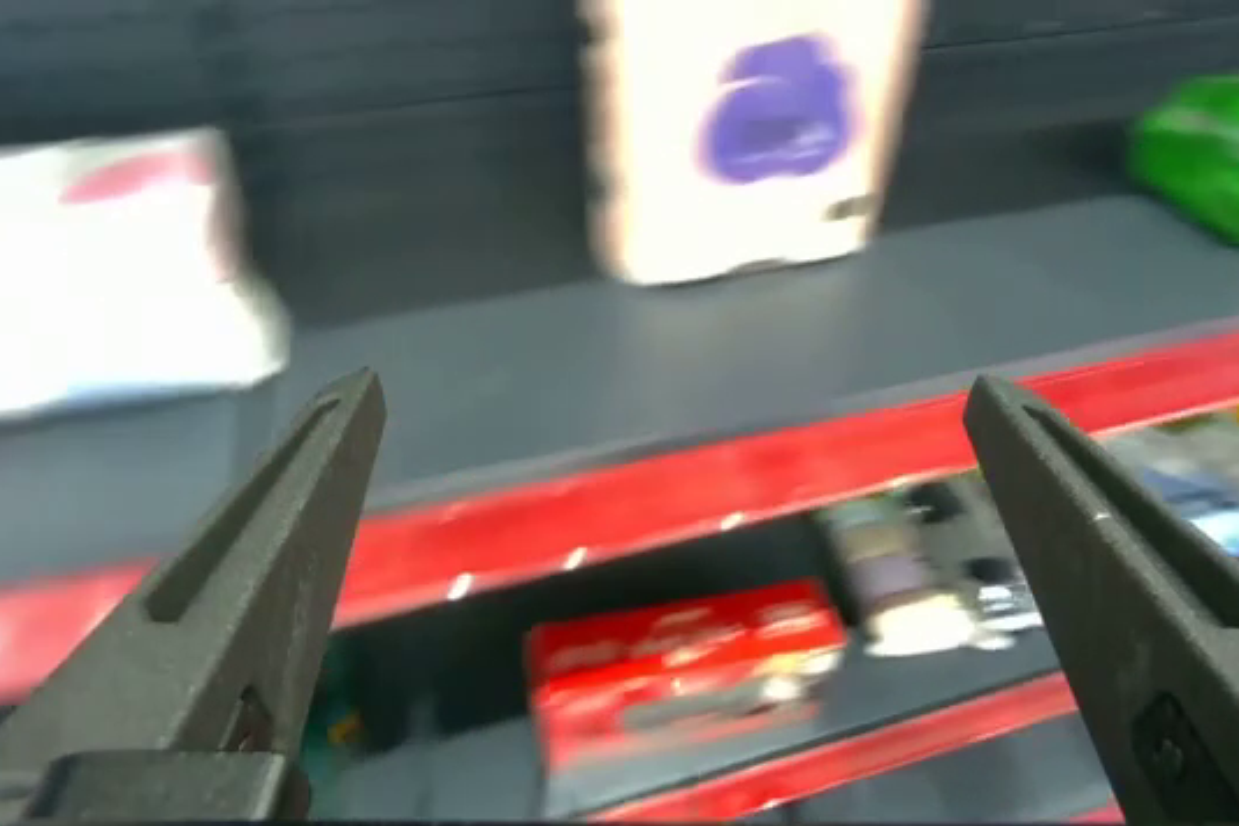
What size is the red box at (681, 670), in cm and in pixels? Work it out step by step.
Physical size ≈ 25.2 cm
Opposite edges: (532, 699), (844, 640)
Size in the image = √((844 - 532)² + (699 - 640)²) = 318 px
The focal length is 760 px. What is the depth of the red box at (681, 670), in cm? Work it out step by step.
Distance from the camera = focal length × physical size / size in the image = 760 × 25.2 / 318 = 60.2 cm
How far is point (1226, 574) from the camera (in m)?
0.08
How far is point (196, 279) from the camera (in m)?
0.33
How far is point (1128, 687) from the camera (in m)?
0.09
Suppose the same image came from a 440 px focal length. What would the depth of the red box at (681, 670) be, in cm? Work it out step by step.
Distance from the camera = focal length × physical size / size in the image = 440 × 25.2 / 318 = 34.9 cm
